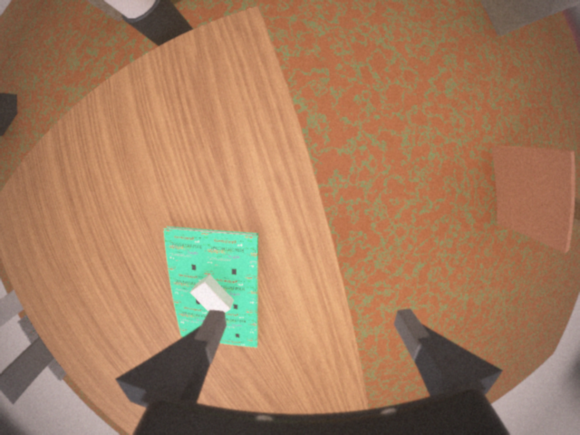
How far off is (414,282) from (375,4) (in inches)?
72.82

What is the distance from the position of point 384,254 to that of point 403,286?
312mm

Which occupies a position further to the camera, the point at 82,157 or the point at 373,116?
the point at 373,116

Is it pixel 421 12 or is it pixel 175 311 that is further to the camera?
pixel 421 12

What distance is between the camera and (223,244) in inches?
14.06

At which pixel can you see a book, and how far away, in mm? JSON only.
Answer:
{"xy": [225, 267], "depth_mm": 367}

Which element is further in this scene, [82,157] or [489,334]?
[489,334]

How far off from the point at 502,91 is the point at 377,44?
108.0 centimetres

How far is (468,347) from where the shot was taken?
163.9cm

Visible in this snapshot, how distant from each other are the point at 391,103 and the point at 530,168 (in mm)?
980

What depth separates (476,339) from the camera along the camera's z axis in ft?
5.304

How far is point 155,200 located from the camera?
0.353 meters

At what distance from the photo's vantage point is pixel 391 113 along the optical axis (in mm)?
1163

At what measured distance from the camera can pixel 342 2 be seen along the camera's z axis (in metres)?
0.985

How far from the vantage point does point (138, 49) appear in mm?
1034

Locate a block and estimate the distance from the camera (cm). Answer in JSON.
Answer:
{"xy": [212, 294], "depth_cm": 34.7}

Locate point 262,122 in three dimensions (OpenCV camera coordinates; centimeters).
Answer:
(-4.0, -13.8, 32.6)

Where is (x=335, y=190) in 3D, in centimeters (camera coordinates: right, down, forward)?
(25.0, -14.6, 127.3)

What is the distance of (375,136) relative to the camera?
1.198 metres
